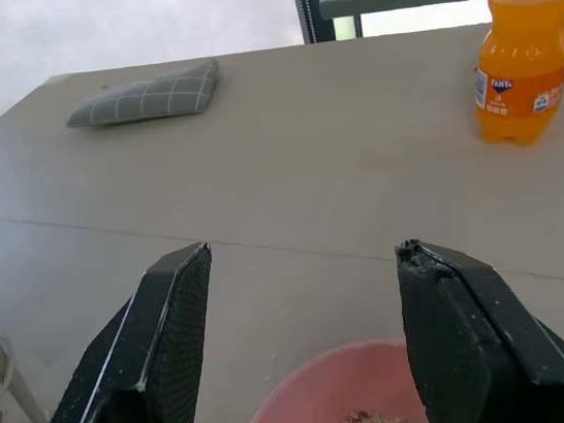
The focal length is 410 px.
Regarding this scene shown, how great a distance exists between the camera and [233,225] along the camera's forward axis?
36.8 cm

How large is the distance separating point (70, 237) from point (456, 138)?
0.40 m

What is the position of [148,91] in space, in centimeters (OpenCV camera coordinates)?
(-18.2, -16.4, 55.2)

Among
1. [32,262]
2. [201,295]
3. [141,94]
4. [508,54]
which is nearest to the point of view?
[201,295]

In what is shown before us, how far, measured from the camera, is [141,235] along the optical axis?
15.40 inches

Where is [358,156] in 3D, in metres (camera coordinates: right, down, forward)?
(0.073, -0.053, 0.396)

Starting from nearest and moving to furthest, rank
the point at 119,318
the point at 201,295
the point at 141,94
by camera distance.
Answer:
the point at 119,318
the point at 201,295
the point at 141,94

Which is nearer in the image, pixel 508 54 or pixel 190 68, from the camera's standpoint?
pixel 508 54

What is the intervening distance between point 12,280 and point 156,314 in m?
0.41

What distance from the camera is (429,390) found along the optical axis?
3.12 inches

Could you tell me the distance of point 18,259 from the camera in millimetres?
414

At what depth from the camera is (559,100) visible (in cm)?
33.2

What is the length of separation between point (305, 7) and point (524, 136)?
523mm

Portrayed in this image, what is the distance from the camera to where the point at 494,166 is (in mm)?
342

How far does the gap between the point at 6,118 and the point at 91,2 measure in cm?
33.6

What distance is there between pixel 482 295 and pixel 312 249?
0.844 feet

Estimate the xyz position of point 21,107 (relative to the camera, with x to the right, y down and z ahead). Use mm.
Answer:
(-506, -202, 769)

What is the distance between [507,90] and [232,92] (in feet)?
1.16

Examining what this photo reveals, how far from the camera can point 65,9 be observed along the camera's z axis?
92.4 centimetres

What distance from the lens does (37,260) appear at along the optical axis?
0.40 metres

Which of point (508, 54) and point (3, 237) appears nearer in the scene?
point (508, 54)

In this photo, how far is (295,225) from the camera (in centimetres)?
34.8

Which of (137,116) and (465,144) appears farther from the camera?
(137,116)
